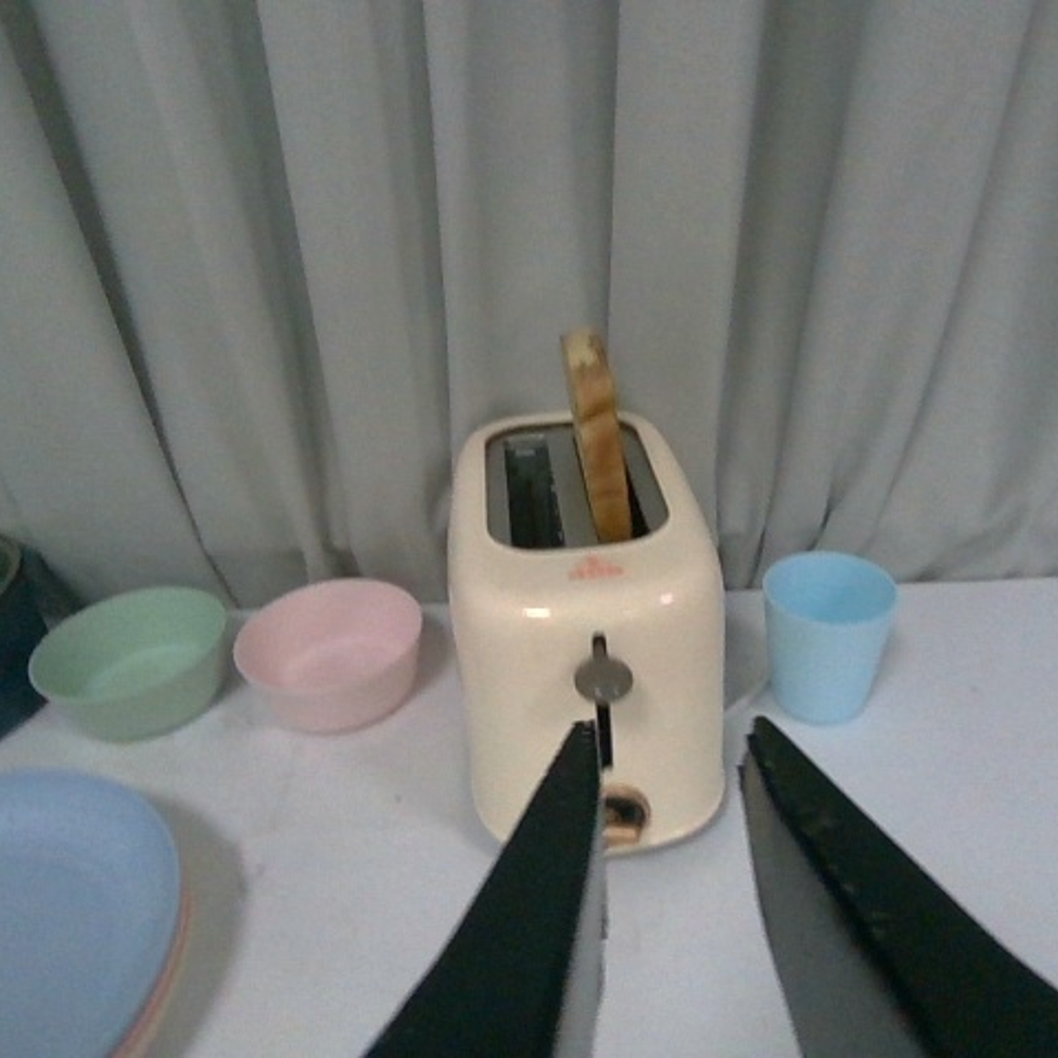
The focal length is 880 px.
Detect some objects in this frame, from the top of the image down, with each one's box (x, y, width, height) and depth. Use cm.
- bread slice: [562, 328, 71, 214], 42.6 cm
- cream toaster: [447, 412, 278, 439], 37.8 cm
- blue cup: [763, 551, 134, 172], 54.7 cm
- pink bowl: [234, 580, 189, 152], 60.1 cm
- green bowl: [29, 586, 200, 157], 60.1 cm

